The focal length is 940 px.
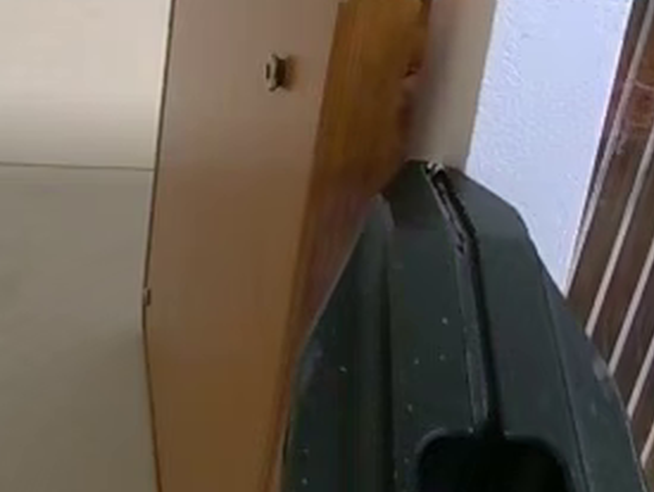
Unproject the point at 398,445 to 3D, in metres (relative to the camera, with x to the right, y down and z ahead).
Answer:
(0.005, 0.014, 0.068)

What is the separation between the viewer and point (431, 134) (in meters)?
0.11

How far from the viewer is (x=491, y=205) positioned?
0.10m

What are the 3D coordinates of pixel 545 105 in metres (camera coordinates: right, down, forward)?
(0.025, -0.016, 0.104)

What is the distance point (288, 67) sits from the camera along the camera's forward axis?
120 mm

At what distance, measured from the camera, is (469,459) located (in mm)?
70

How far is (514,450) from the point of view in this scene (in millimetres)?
70

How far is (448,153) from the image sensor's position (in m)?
0.11

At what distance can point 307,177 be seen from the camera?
11.2cm

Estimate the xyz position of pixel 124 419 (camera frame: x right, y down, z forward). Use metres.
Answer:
(-0.051, 0.043, 0.246)

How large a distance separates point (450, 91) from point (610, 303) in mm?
57

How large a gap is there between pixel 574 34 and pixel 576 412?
4.6 cm

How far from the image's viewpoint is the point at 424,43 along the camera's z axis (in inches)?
4.24

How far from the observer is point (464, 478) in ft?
0.23

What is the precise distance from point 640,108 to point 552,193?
29 millimetres

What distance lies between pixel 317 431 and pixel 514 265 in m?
0.03
